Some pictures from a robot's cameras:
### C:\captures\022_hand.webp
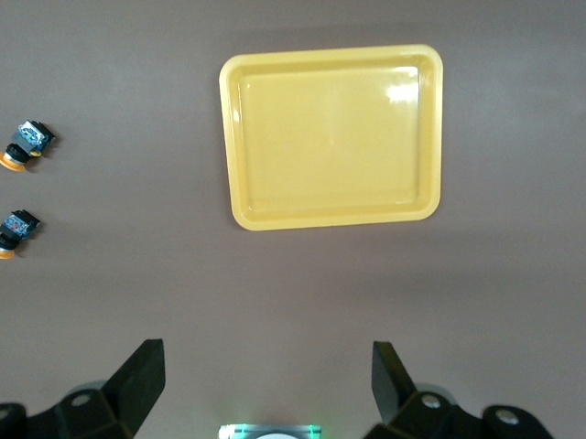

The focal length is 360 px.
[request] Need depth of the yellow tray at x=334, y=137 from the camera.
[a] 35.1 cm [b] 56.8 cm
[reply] b
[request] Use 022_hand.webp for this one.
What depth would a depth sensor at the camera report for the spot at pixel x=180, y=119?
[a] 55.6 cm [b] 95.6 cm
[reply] a
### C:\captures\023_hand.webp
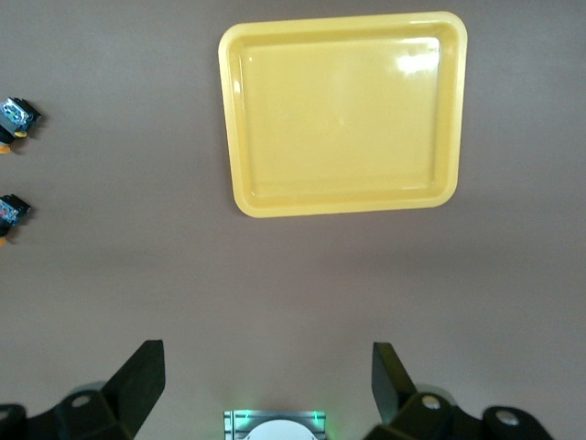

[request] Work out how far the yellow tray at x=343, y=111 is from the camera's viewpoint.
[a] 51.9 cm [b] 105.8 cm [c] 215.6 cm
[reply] a
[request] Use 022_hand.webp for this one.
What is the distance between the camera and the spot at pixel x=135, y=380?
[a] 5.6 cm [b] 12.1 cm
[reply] b
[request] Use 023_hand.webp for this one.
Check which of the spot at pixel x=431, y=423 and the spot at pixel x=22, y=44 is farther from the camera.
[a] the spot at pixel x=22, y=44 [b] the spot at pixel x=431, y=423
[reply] a
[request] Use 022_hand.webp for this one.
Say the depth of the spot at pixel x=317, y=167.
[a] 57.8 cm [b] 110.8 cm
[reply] a
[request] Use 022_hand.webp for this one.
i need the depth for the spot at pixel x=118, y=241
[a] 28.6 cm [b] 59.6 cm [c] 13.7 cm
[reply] b
